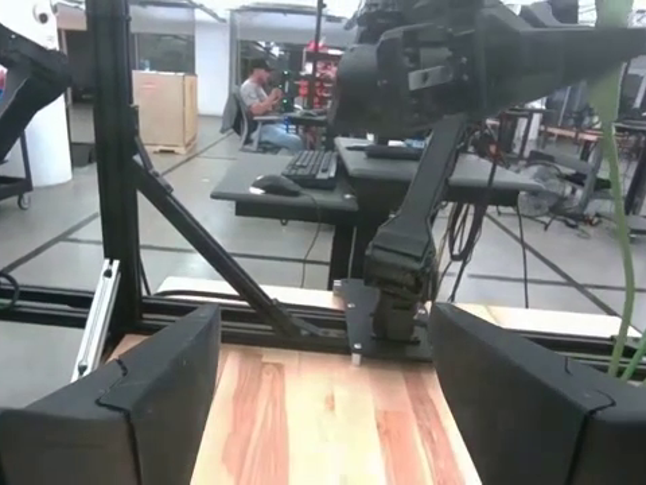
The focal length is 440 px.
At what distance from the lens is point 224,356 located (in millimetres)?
545

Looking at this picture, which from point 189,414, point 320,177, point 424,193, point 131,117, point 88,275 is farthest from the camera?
point 88,275

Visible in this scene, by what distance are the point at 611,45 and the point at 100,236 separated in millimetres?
3170

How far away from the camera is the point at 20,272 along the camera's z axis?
2.35 meters

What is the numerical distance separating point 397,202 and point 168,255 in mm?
1995

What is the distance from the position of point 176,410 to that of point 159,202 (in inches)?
18.49

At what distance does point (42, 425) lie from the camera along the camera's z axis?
0.04m

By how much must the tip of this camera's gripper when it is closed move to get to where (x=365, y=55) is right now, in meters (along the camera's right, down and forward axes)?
(0.032, -0.164, 0.235)

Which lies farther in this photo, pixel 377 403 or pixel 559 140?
pixel 559 140

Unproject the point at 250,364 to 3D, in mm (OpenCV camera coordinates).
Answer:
(-90, 151, 537)

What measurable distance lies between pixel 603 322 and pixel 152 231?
2.81m

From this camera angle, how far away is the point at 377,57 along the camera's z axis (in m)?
0.24

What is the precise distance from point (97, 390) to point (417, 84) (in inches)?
8.96

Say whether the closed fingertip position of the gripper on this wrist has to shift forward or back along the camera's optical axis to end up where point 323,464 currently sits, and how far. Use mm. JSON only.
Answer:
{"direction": "forward", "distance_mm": 302}

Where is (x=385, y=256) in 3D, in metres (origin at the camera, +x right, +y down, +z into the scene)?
(0.074, 0.017, 0.538)

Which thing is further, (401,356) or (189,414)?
(401,356)

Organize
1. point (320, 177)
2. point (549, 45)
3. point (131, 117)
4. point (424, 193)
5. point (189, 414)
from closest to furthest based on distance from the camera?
point (189, 414) < point (549, 45) < point (131, 117) < point (424, 193) < point (320, 177)

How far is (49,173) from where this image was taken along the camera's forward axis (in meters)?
3.68

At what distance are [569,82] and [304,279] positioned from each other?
2.44 metres

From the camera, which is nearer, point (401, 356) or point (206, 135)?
point (401, 356)

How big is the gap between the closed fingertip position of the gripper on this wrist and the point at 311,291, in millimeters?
633

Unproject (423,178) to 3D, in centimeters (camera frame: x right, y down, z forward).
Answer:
(12.5, -8.1, 56.5)

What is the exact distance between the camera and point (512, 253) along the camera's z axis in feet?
11.64

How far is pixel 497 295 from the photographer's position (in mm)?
2826

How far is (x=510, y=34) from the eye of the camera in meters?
0.25

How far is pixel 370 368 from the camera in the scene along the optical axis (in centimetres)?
56.2

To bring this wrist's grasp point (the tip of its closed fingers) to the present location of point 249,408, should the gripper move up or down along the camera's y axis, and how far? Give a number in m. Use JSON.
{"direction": "down", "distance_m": 0.161}
